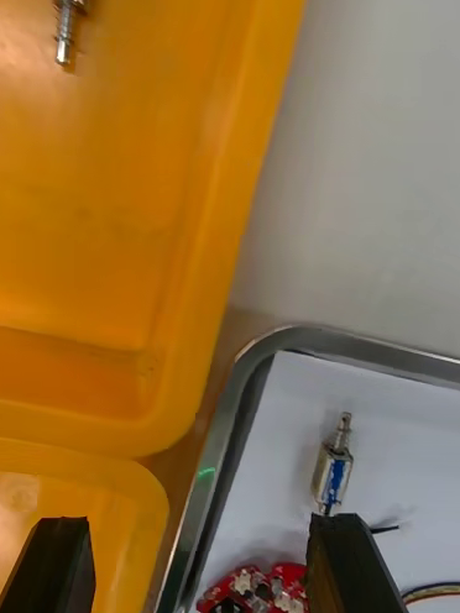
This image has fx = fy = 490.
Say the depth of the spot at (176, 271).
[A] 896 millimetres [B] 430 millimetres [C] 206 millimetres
[C] 206 millimetres
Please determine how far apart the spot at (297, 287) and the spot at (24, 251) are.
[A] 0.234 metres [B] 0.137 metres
[B] 0.137 metres
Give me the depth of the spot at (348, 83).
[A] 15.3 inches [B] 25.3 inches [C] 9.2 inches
[C] 9.2 inches
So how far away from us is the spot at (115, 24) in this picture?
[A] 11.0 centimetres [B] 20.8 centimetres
[B] 20.8 centimetres
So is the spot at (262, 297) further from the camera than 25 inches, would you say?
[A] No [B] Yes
[A] No
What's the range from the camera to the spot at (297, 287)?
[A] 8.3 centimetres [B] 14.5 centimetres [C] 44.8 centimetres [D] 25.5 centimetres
[D] 25.5 centimetres
